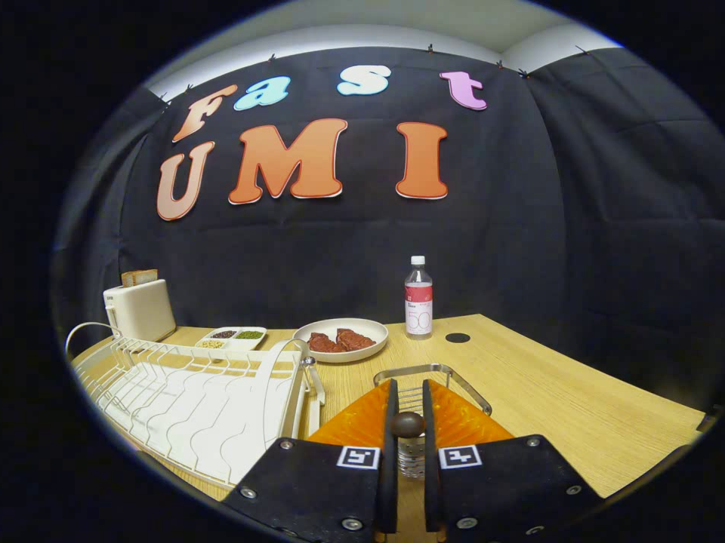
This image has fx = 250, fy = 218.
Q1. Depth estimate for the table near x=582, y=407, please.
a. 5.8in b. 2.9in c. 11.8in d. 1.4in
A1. a. 5.8in

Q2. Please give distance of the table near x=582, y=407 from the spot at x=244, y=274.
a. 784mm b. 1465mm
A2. a. 784mm

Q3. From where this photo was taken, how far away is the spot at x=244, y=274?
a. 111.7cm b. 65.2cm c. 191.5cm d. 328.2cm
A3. b. 65.2cm

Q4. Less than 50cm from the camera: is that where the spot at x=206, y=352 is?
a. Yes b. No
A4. a. Yes

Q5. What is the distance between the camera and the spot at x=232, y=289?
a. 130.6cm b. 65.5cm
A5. b. 65.5cm

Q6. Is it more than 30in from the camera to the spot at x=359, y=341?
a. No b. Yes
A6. a. No

